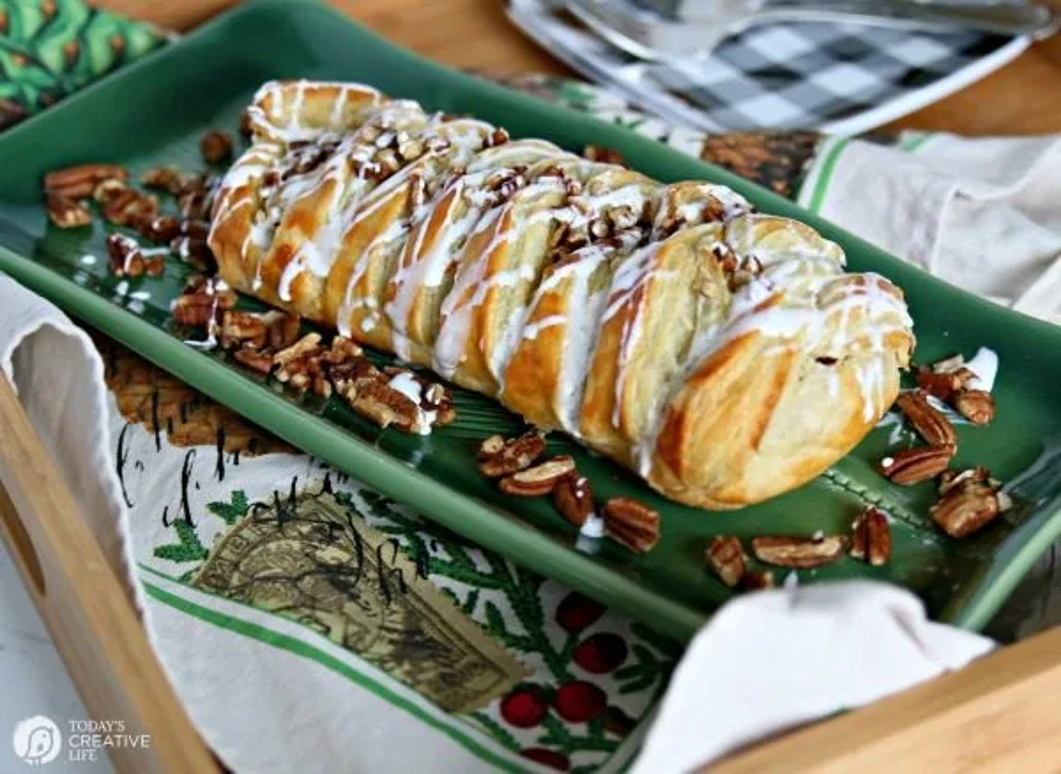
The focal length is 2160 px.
Please tell me the depth of the pecan half at pixel <798, 550> as seen from the camera. (Unit: cm)
63.1 cm.
Does the camera see pixel <950, 235> at a greater distance than pixel <48, 663>? (Y/N)
Y.
Find the distance between the braided puff pastry and the camera. (Unit: cm)
66.1 cm.
Distance of pixel <1035, 182> from the lens in cm?
79.6 cm.
Calculate the distance from the braided puff pastry at pixel <566, 288> to the pecan half at pixel <798, 550>. (Unit: cm)
10.7 cm.
